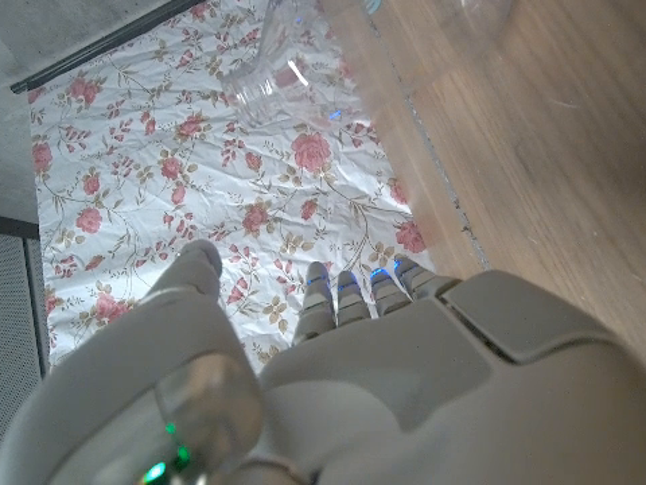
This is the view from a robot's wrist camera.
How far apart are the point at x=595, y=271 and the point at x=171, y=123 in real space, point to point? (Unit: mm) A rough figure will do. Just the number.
827
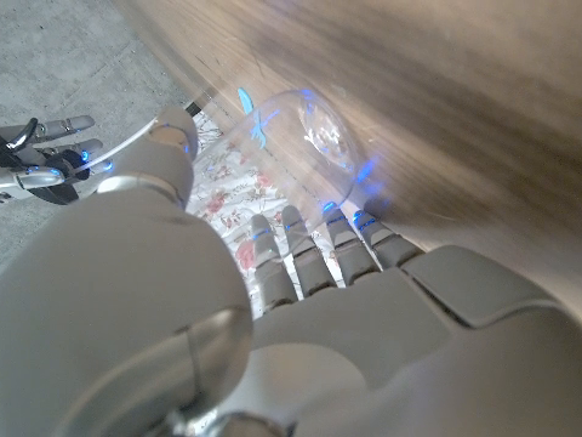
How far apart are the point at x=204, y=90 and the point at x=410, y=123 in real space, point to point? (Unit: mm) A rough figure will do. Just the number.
448
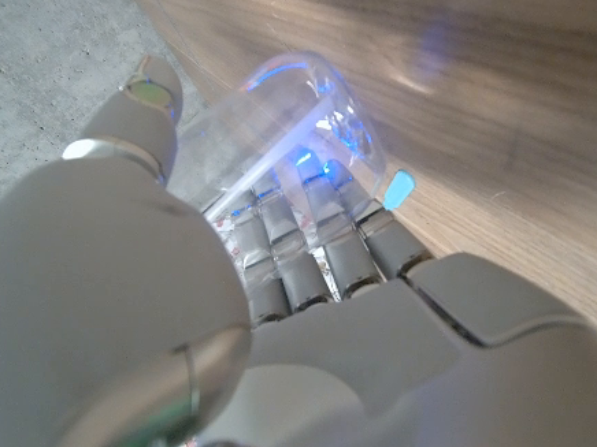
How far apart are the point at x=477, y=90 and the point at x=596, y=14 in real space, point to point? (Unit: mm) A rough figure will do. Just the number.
41
